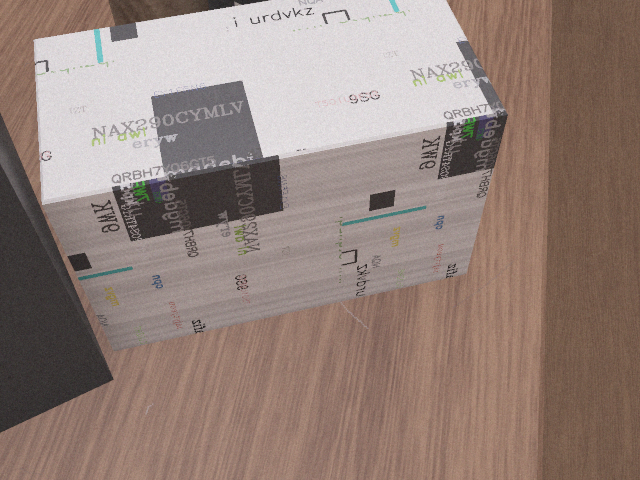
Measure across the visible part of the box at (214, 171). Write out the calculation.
Physical size ≈ 12.4 cm
Edge pixels: (42, 200), (505, 123)
Size in pixels = sqrt((505 - 42)^2 + (200 - 123)^2) = 469 px
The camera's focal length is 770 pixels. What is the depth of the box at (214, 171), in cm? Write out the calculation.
Depth = focal length * physical size / size in pixels = 770 * 12.4 / 469 = 20.4 cm
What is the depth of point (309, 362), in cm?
25.7
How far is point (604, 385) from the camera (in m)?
1.094
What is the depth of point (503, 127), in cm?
21.4
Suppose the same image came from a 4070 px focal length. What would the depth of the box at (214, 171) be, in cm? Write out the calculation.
Depth = focal length * physical size / size in pixels = 4070 * 12.4 / 469 = 107.6 cm
